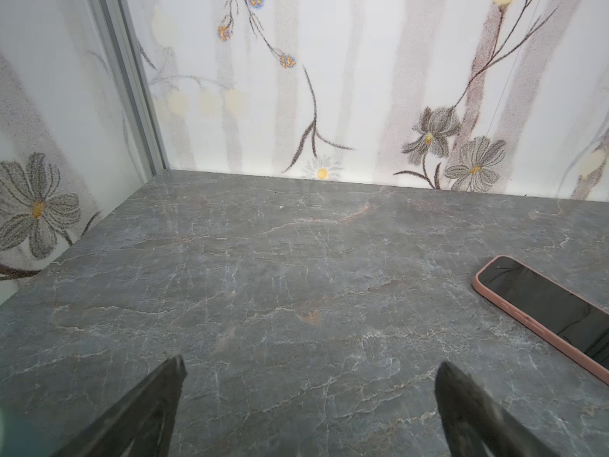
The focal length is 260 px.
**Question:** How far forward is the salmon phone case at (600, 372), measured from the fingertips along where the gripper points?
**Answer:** Looks like 7.0 cm.

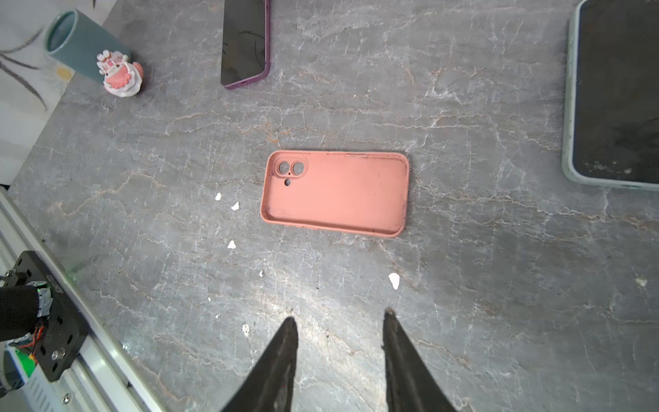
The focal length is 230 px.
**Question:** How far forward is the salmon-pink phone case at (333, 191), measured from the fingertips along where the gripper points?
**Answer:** Looks like 15.3 cm.

